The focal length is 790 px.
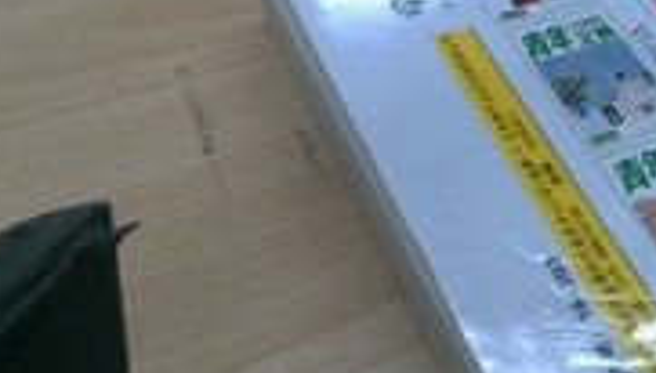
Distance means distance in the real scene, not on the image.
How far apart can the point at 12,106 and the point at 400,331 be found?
110 millimetres

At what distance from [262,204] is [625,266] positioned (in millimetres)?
76

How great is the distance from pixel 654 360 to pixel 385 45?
79 millimetres

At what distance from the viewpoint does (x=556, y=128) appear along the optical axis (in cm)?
14.7

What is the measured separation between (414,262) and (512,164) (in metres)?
0.027

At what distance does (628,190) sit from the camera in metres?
0.139

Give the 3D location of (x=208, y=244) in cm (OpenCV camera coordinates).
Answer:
(-2.4, 1.2, 16.5)

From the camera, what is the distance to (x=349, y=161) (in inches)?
6.36

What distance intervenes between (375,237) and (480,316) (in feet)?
0.131

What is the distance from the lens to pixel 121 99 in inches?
7.57

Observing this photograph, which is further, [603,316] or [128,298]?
[128,298]

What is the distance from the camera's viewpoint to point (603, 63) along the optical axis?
0.514 ft

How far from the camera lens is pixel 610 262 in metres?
0.131

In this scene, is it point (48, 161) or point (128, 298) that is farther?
point (48, 161)

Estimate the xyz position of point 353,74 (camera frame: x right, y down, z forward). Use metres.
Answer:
(0.005, -0.022, 0.155)

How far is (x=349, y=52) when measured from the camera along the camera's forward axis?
0.158 metres

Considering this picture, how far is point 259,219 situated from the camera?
0.551 ft

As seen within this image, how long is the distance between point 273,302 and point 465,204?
0.044m

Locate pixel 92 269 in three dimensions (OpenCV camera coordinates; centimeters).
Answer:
(-2.4, 0.9, 8.2)

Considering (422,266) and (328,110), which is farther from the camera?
(328,110)

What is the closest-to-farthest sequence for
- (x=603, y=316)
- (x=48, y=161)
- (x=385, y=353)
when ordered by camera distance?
(x=603, y=316) < (x=385, y=353) < (x=48, y=161)

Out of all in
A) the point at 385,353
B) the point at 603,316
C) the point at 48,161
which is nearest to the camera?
the point at 603,316

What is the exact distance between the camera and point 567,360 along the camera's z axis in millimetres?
121
